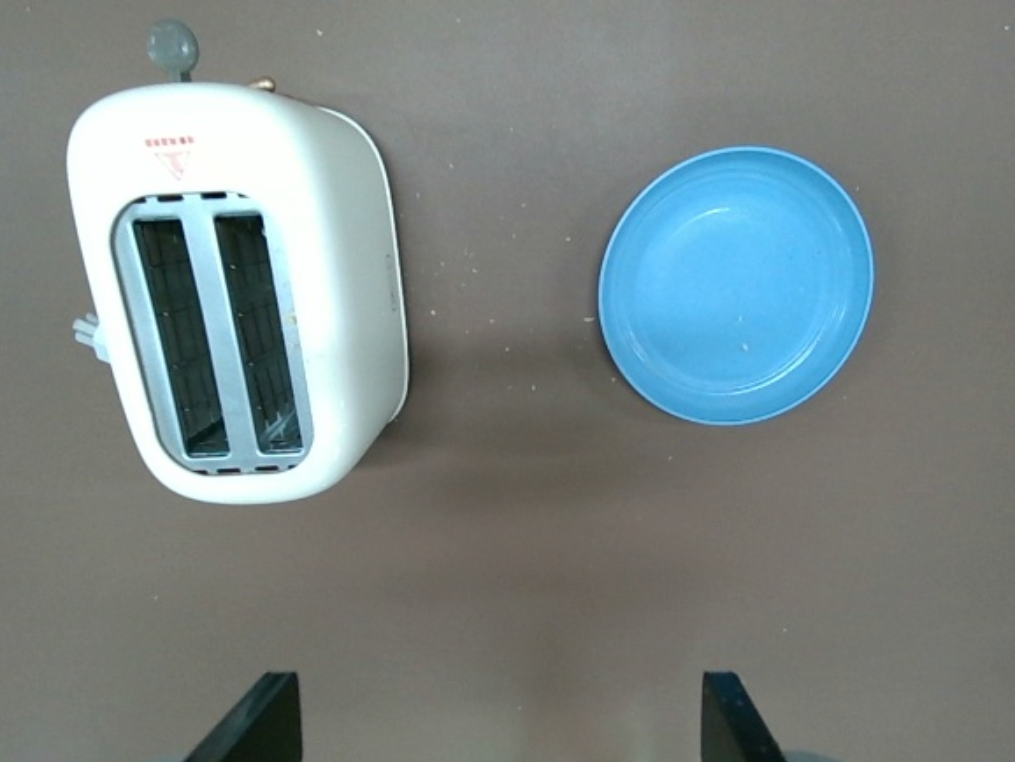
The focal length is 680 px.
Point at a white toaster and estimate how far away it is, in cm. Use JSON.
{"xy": [244, 290], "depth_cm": 37.4}
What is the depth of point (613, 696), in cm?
63.2
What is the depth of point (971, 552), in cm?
58.4
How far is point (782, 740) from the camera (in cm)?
65.0
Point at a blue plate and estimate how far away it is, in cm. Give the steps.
Pixel: (734, 283)
Endpoints: (735, 148), (735, 424)
Apparent size = 424 − 148 = 276 px
True size ≈ 19.9 cm
Depth = focal length × true size / apparent size = 680 × 19.9 / 276 = 49.0 cm
